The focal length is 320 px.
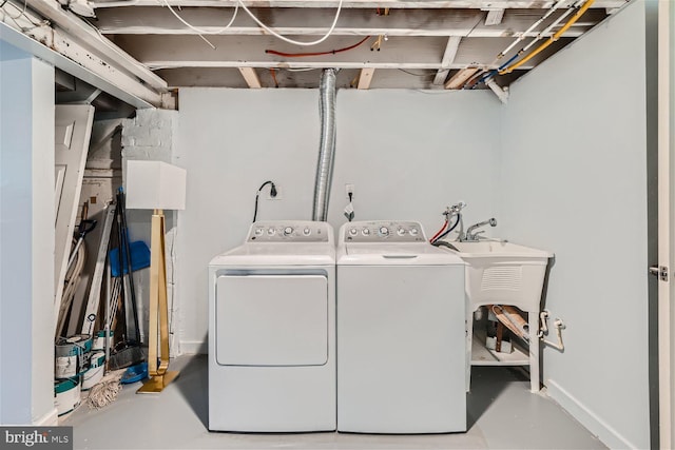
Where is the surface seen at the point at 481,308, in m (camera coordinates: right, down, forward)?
(1.23, 0.71, 2.74)

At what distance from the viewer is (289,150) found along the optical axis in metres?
2.72

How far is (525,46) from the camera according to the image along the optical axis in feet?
6.52

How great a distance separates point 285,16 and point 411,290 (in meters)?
1.70

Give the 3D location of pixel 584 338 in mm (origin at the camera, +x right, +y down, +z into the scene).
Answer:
(1376, 634, 1788)

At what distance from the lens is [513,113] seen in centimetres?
254

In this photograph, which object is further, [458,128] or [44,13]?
[458,128]

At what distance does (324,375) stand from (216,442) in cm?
65

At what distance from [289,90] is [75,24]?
1.42 metres

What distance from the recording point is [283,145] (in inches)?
107

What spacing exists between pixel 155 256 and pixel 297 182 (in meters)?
1.20

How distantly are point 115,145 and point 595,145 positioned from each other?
11.2ft

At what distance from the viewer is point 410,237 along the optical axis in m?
2.33

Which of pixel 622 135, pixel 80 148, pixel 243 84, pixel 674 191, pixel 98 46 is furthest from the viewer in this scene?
pixel 243 84

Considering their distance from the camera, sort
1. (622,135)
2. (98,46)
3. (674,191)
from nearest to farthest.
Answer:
(674,191)
(622,135)
(98,46)

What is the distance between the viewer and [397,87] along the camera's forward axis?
2793 millimetres

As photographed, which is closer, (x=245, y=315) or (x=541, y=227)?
(x=245, y=315)

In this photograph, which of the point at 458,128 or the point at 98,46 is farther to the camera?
the point at 458,128

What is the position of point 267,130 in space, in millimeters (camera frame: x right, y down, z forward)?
(-594, -803, 2721)

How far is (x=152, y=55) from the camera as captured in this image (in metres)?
2.19

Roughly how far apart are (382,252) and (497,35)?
1.44 m

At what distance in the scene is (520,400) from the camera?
80.0 inches

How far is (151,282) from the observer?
2176 millimetres
